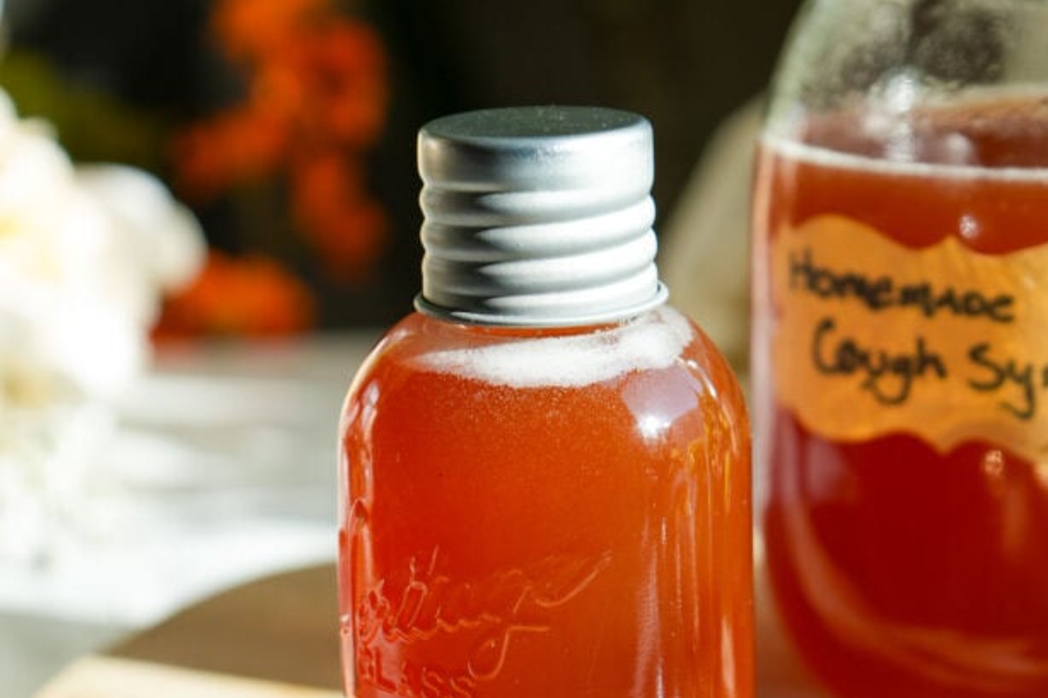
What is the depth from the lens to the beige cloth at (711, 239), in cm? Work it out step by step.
Edge pixels: (759, 98), (742, 380)
Real size across the line of sight ≈ 6.0 cm
Size in the image = sqrt((759 - 742)^2 + (380 - 98)^2) = 283 px
Focal length ≈ 2890 px
Distance from the camera = focal length * real size / size in the image = 2890 * 6.0 / 283 = 61.3 cm
